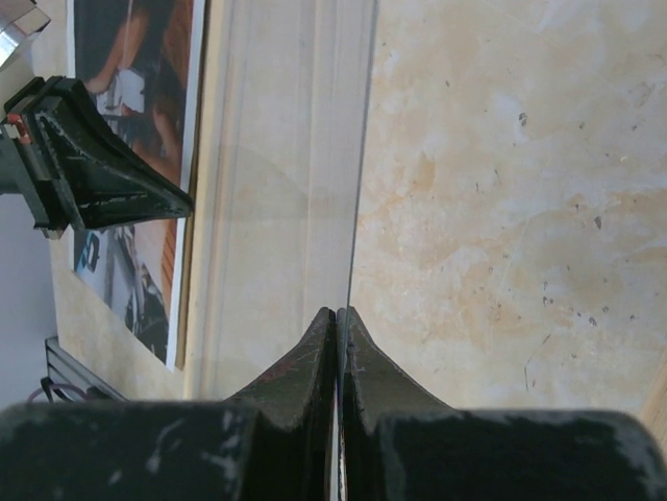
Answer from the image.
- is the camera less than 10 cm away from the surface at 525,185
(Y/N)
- N
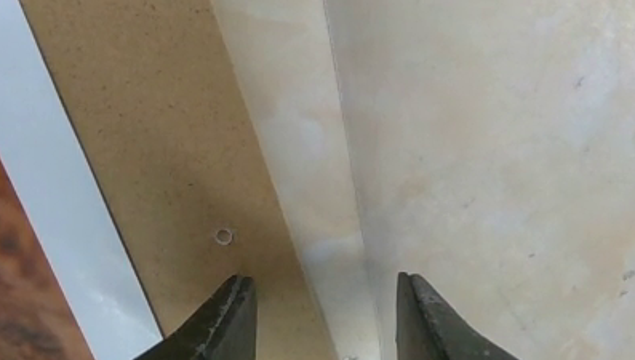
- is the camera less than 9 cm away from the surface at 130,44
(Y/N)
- N
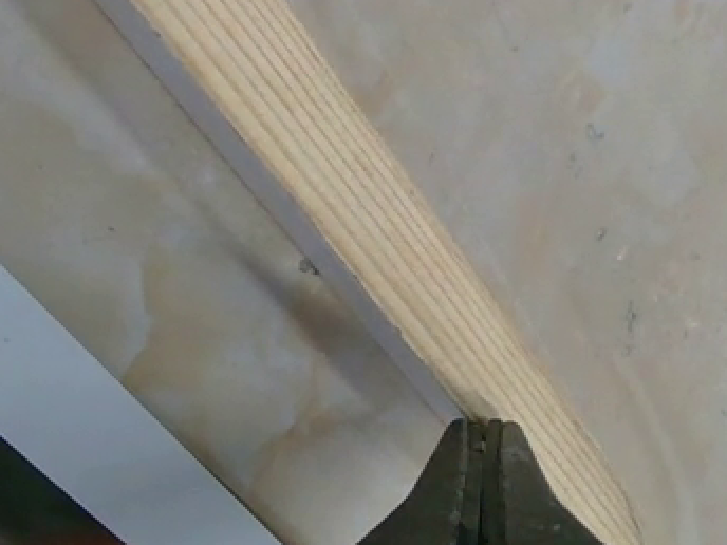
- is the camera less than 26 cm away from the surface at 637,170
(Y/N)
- Y
